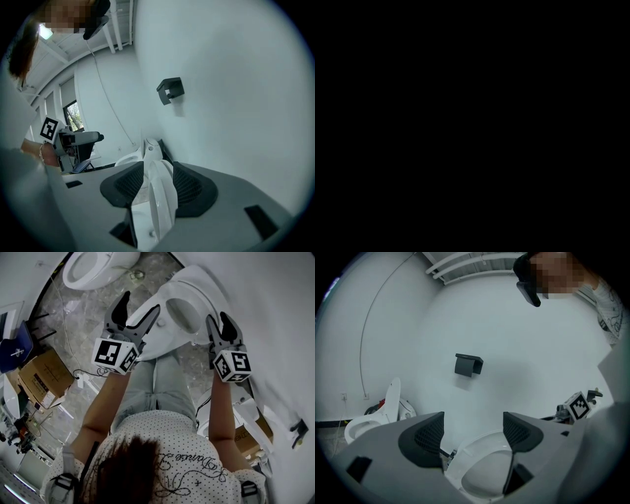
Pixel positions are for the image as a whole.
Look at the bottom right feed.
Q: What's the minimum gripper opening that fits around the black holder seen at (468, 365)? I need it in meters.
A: 0.18 m.
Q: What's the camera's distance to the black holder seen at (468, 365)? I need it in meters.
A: 0.44 m.
